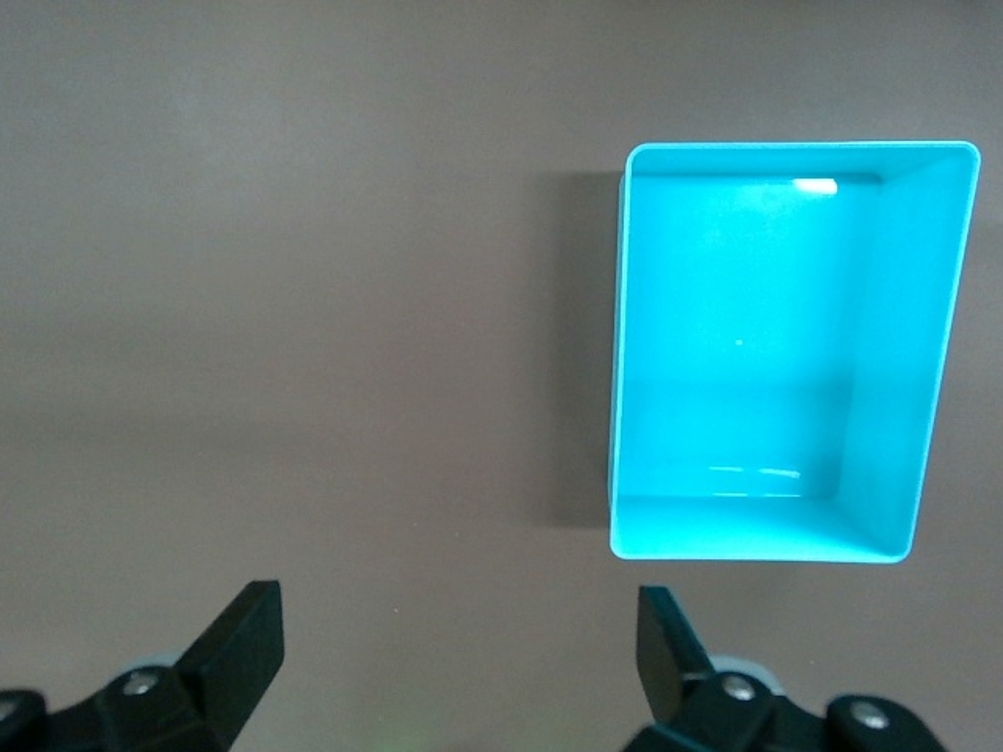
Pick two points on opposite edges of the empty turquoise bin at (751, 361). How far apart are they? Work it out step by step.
Actual size ≈ 31.8 cm
Edges: (785, 559), (801, 143)
Size in pixels = sqrt((801 - 785)^2 + (559 - 143)^2) = 416 px
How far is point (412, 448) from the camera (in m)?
0.587
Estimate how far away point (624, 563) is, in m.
0.605
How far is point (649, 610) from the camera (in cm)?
13.5
